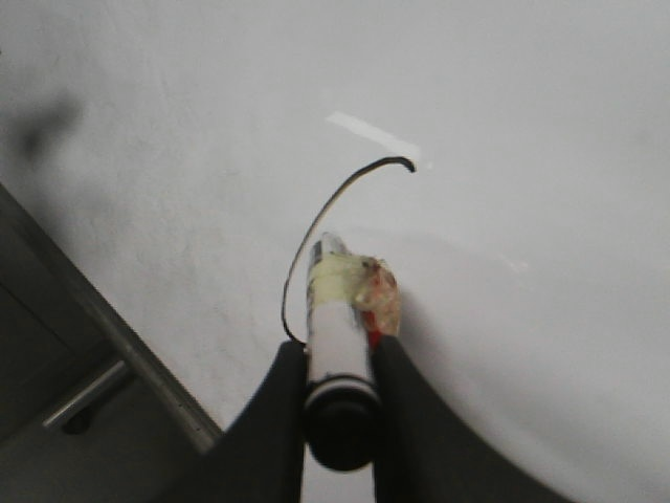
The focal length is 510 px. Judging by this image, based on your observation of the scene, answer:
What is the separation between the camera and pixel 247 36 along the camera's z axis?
10.04 inches

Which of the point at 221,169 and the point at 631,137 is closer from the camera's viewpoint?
the point at 631,137

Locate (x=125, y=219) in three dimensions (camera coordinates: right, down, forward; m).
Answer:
(-0.139, -0.014, 0.335)

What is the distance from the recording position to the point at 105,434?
127.8 cm

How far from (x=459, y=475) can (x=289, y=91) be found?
20.1 cm

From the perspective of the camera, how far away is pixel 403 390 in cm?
8.9

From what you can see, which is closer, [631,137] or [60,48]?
[631,137]

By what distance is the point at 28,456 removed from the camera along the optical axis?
1286 mm

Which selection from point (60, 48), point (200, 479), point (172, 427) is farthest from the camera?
point (60, 48)

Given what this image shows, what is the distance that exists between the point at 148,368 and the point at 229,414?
7.3 cm

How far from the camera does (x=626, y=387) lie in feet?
0.49

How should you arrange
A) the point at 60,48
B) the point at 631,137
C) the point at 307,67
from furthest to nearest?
1. the point at 60,48
2. the point at 307,67
3. the point at 631,137

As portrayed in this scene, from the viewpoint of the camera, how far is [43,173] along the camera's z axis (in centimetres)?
41.0

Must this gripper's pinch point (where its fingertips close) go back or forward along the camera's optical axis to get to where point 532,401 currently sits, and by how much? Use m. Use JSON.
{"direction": "forward", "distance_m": 0.052}

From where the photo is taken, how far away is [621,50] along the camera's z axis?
0.492 ft

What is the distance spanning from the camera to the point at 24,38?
434 millimetres

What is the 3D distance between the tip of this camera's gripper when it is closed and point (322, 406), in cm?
3.1

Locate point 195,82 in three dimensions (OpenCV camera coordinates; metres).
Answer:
(-0.080, -0.088, 0.287)

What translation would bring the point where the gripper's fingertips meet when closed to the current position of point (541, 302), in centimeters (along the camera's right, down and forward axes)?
(6.4, -1.2, 4.9)

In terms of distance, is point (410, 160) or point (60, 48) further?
point (60, 48)

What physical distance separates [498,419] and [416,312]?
1.83 inches

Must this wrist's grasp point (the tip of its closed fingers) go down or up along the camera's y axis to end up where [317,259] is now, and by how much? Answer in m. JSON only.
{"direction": "up", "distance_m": 0.026}

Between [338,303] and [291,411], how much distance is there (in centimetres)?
4.3

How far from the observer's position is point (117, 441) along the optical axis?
1.26m

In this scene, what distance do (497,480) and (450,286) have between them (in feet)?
0.41

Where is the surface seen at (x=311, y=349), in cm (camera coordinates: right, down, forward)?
(-0.6, 2.3, 10.6)

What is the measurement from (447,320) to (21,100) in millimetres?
423
